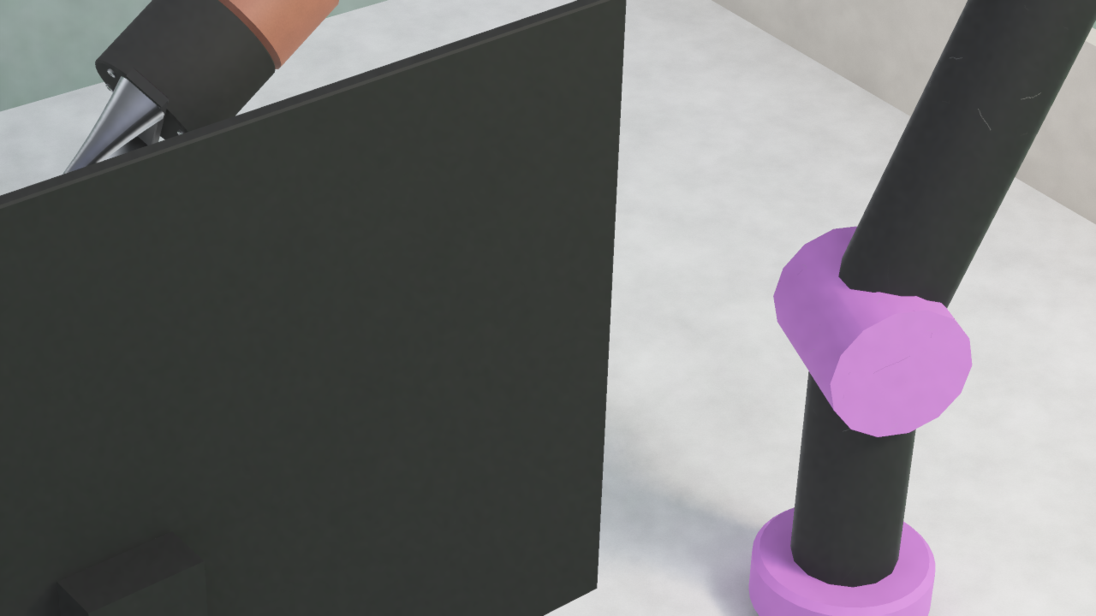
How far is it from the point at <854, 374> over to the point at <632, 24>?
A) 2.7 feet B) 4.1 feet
A)

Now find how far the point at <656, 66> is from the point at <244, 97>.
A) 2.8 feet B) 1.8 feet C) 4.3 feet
A)

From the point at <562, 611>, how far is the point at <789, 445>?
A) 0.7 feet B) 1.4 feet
A)

